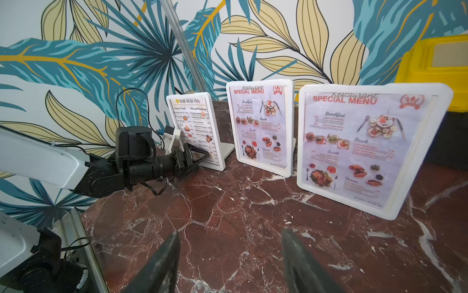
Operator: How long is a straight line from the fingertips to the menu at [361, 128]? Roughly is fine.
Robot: The menu at [361, 128] is 11 inches away.
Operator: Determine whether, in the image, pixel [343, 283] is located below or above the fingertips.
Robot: In the image, pixel [343, 283] is below the fingertips.
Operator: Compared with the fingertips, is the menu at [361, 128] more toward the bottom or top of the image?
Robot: The menu at [361, 128] is closer to the top edge than the fingertips.
